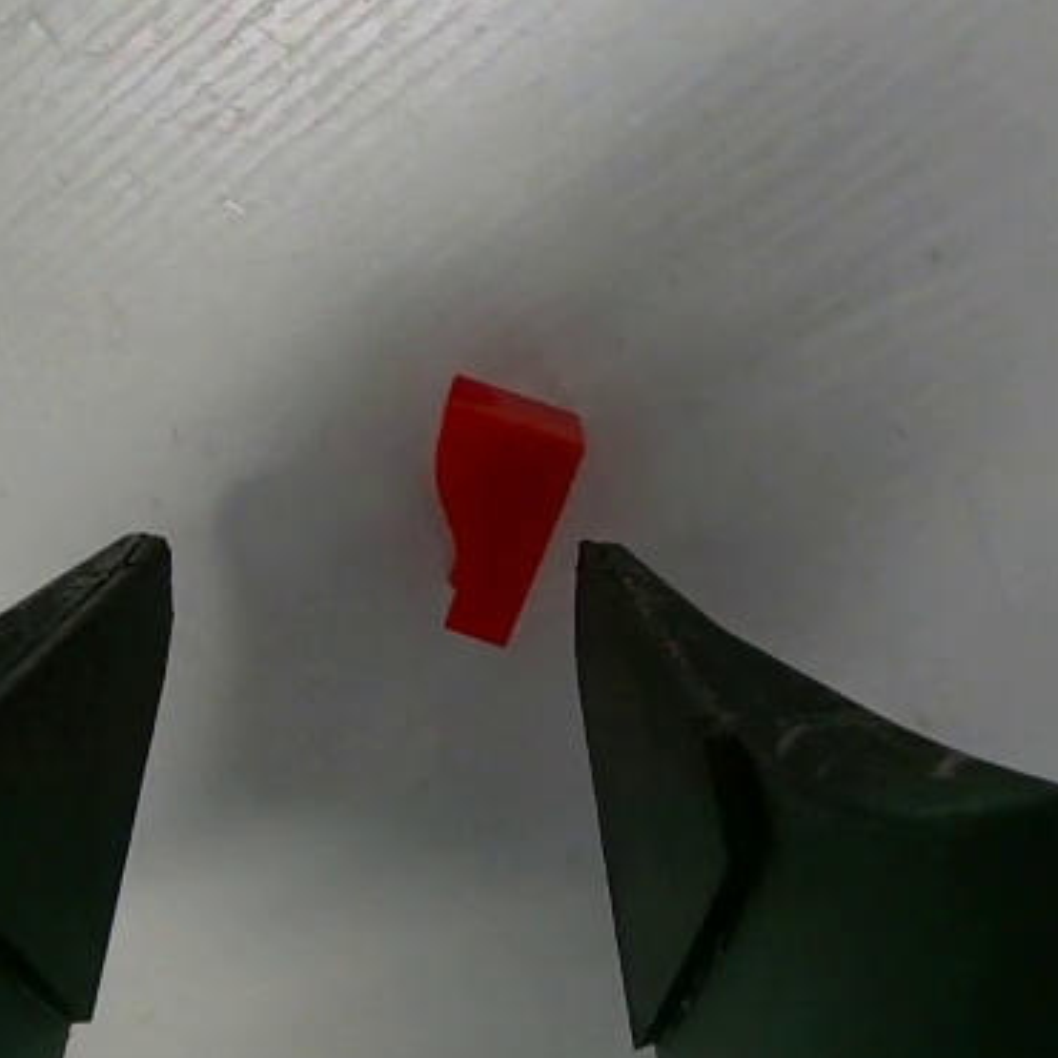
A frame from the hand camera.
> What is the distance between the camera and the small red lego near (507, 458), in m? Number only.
0.152
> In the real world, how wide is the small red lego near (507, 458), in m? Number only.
0.017
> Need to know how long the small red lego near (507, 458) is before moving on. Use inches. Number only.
1.3
